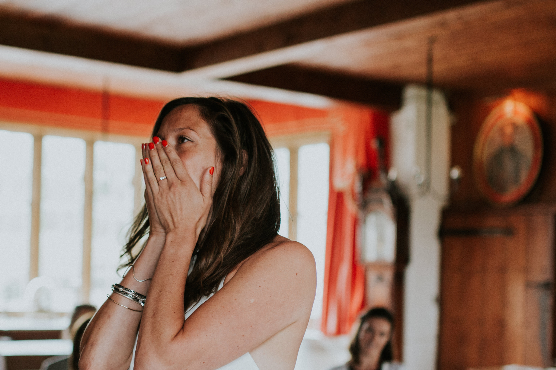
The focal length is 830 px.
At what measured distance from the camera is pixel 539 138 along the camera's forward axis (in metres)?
8.57

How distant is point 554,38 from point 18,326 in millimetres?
6215

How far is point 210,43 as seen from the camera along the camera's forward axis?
6.98 metres

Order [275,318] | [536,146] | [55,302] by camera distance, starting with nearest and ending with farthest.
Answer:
1. [275,318]
2. [536,146]
3. [55,302]

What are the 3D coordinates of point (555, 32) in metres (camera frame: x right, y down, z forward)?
(2.12, -1.17, 6.75)

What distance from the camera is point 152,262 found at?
1.60m

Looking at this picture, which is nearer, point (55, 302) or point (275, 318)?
point (275, 318)

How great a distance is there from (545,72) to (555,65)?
29 cm

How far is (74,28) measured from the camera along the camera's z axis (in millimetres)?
6512

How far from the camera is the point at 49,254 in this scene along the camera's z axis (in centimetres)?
1047

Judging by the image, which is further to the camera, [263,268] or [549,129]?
[549,129]

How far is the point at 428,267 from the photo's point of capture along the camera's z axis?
896 centimetres

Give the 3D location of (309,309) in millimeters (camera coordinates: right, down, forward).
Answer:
(60, 242, 1605)

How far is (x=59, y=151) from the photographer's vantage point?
417 inches

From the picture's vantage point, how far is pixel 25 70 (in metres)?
9.58

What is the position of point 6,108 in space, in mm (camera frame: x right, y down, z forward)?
(-3317, -951, 9941)

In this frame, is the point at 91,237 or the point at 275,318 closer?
the point at 275,318

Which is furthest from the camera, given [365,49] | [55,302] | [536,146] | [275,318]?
[55,302]

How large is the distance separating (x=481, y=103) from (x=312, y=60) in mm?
2323

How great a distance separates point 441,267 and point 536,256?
3.47ft

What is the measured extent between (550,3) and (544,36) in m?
1.06

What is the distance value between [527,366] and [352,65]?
11.0ft

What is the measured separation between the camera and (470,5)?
5.37m
